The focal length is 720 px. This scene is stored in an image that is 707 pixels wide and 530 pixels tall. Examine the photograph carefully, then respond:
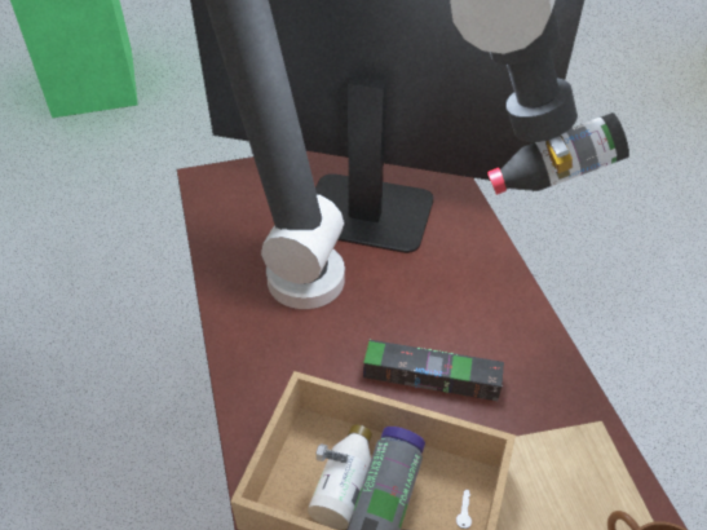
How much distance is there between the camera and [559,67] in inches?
40.30

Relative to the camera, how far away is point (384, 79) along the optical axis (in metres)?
1.108

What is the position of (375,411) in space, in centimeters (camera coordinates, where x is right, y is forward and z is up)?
(2.9, 95.9, -19.6)

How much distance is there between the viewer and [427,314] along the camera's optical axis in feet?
3.760

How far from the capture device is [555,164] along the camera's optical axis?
841 mm

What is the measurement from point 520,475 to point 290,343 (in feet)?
1.264

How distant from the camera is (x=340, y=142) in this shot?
47.80 inches

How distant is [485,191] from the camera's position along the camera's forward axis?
234.2cm

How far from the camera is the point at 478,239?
4.156 feet

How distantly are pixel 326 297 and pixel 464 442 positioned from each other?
0.331 m

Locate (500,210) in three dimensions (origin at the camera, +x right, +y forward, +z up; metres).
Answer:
(0.461, 2.280, 0.172)

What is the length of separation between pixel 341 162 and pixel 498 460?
69.5 cm

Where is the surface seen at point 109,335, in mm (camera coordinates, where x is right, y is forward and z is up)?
(-658, 1922, -190)

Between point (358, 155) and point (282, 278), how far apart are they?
0.781ft

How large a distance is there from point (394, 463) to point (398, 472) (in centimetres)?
1.2

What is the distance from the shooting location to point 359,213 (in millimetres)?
1279

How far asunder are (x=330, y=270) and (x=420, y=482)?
37.8 cm

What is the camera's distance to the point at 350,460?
2.953 feet
